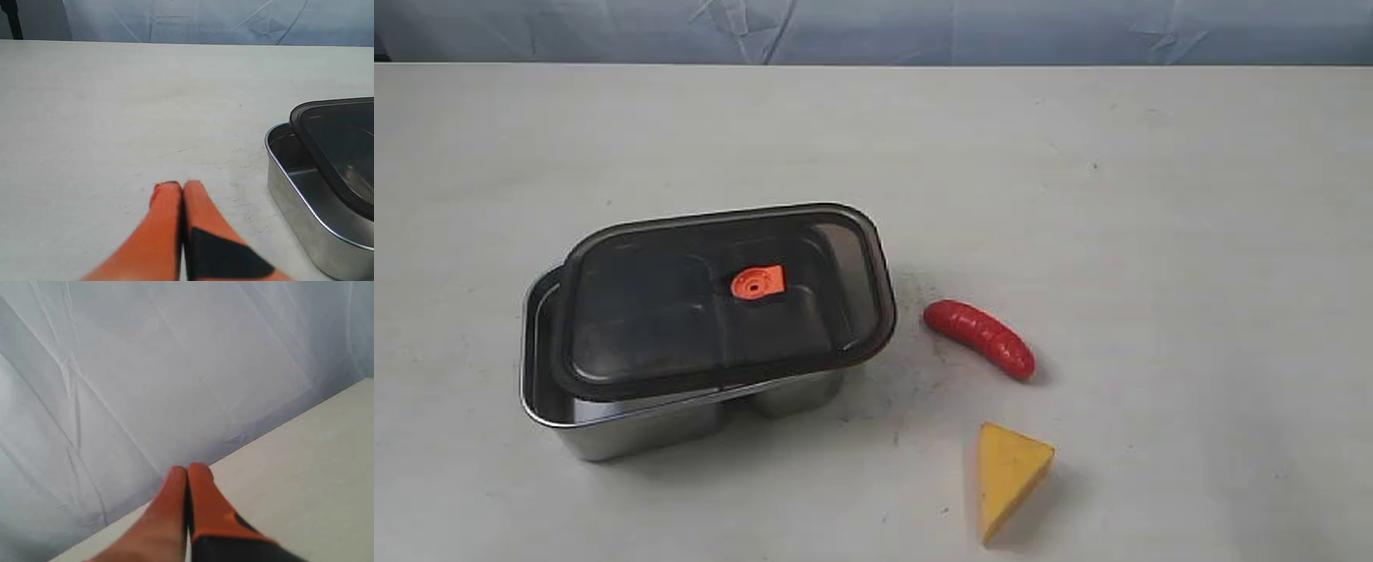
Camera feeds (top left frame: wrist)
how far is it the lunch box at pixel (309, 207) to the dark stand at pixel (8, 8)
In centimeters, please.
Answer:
~68.6 centimetres.
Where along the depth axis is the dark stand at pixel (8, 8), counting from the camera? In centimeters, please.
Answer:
~64.4 centimetres.
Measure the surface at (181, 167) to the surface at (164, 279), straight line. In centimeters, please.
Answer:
~30.9 centimetres.
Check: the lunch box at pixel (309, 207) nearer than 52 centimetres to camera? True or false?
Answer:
True.
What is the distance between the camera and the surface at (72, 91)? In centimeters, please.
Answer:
~49.7 centimetres.
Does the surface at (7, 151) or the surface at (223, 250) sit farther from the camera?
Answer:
The surface at (7, 151).
